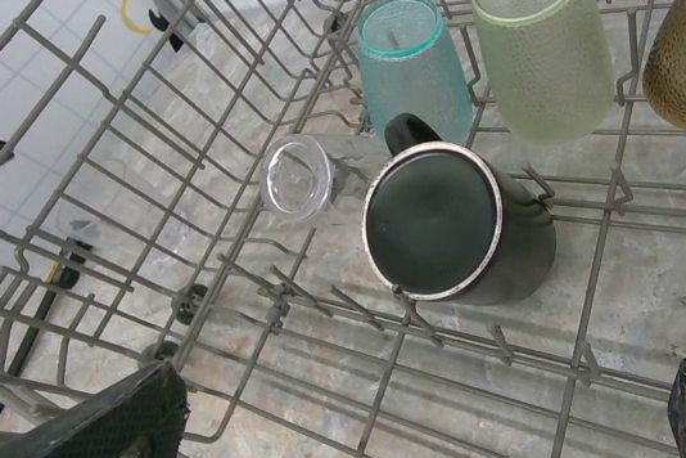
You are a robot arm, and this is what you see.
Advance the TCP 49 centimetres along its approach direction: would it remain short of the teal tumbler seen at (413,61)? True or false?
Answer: false
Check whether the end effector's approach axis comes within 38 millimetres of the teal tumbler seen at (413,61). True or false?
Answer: true
